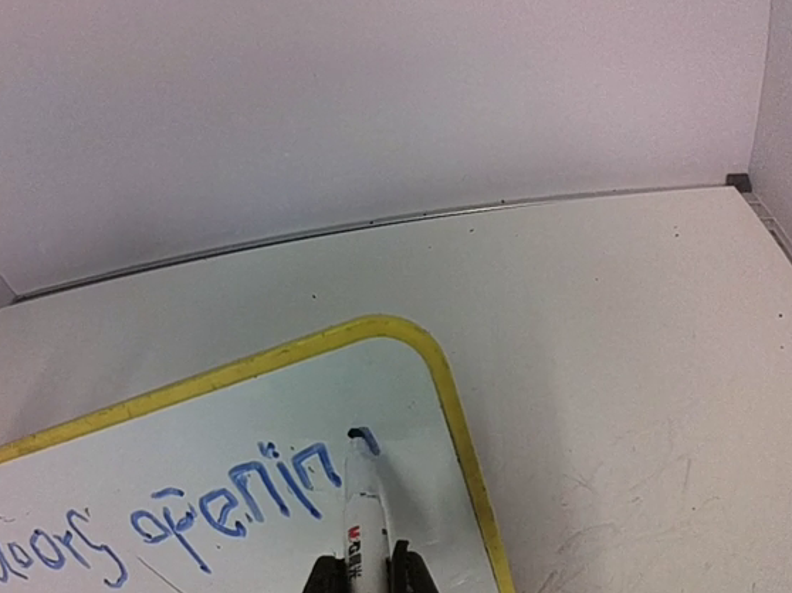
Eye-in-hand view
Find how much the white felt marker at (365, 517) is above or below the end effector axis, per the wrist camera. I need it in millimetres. up 6
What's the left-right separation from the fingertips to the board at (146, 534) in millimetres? left 80
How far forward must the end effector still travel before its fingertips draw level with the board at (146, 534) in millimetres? 44
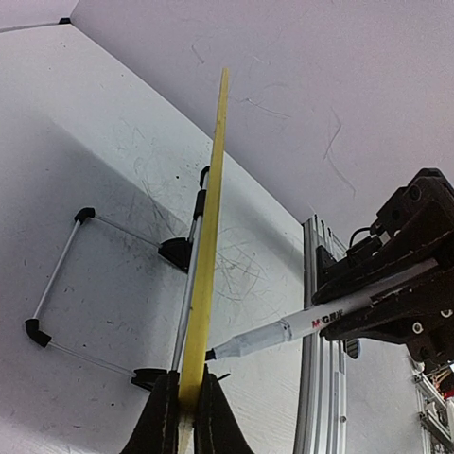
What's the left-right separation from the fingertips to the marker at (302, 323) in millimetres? right 43
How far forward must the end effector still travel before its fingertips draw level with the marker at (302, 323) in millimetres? 24
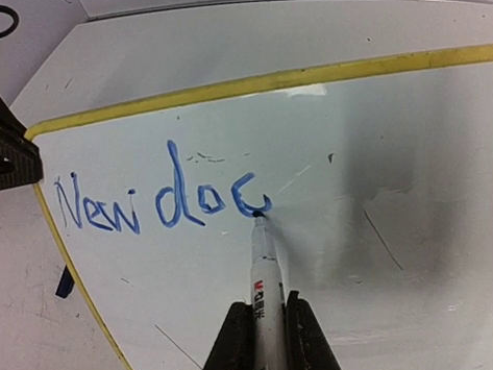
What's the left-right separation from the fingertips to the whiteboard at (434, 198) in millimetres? right 61
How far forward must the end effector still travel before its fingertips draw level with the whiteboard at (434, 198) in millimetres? 41
